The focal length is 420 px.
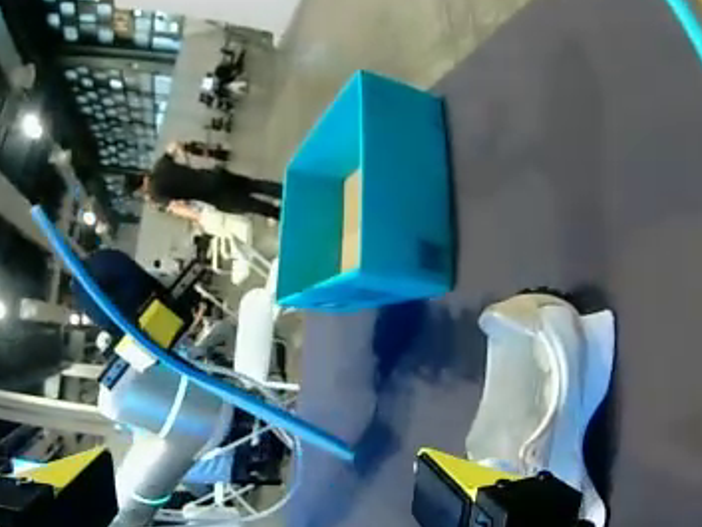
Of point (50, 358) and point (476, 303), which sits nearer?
point (476, 303)

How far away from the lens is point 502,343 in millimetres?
334

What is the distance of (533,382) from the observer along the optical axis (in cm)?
33.9

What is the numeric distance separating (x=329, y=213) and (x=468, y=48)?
1.46m

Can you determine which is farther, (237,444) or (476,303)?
(237,444)

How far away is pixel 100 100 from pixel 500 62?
8.16 m

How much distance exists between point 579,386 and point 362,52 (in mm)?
3205

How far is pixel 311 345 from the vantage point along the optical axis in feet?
3.21

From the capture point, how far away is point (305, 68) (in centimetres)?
447.9

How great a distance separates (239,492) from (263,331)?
109.24 inches

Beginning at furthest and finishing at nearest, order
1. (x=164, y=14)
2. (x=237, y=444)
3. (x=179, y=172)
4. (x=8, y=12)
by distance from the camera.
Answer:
(x=164, y=14) > (x=8, y=12) > (x=179, y=172) > (x=237, y=444)

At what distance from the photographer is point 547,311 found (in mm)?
299

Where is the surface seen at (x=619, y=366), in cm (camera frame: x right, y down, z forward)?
(23.7, 7.9, 30.0)

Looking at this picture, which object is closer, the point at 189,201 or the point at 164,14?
the point at 189,201

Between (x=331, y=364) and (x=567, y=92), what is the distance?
681 mm

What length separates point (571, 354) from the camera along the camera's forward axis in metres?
0.28

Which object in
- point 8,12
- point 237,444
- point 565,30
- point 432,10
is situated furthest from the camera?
point 8,12

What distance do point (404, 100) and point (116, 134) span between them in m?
8.28

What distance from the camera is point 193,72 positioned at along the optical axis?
650.3 cm

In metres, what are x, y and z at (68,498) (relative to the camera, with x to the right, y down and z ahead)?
(-0.061, 0.052, 0.067)

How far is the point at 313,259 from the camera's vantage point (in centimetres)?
85.4

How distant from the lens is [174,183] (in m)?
3.14

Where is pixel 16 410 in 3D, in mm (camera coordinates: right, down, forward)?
(-5033, 2206, 4598)
